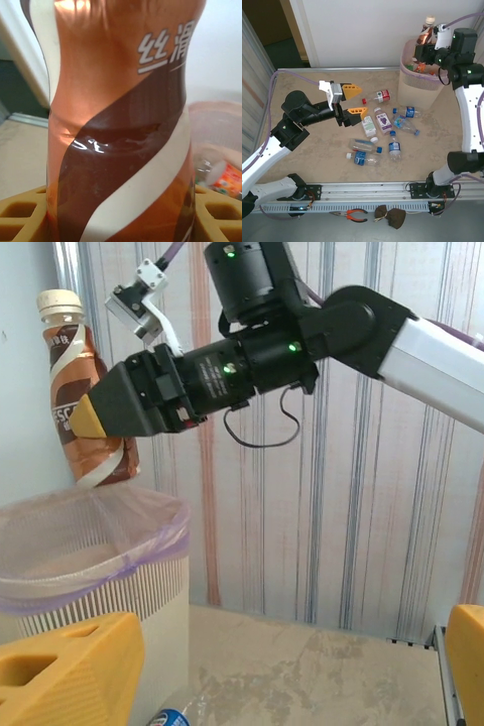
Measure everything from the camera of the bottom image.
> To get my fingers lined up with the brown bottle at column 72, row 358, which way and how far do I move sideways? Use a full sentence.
Centering the tool tip on the brown bottle at column 72, row 358 calls for a sideways translation of 18.2 cm left.
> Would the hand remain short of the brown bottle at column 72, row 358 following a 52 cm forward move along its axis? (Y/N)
N
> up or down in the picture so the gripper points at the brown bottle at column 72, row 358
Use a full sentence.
To point straight at the brown bottle at column 72, row 358, the robot's hand shifts in its camera picture up.
